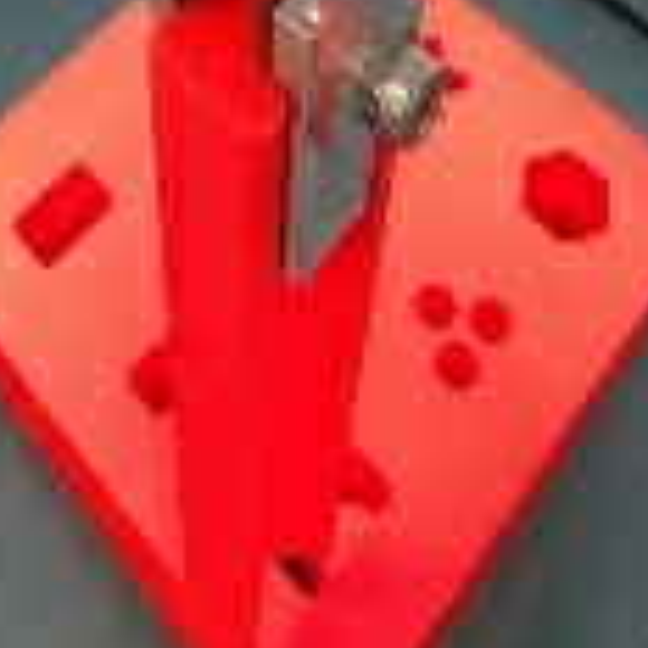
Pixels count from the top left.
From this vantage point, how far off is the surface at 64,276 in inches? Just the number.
12.5
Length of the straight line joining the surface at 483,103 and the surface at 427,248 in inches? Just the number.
2.5
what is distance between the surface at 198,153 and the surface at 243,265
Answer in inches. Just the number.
0.6
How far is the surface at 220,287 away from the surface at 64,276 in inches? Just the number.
7.5
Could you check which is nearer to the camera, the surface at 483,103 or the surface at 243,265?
surface at 243,265
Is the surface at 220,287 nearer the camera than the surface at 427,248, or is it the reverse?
surface at 220,287
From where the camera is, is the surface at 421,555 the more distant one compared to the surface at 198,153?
Yes
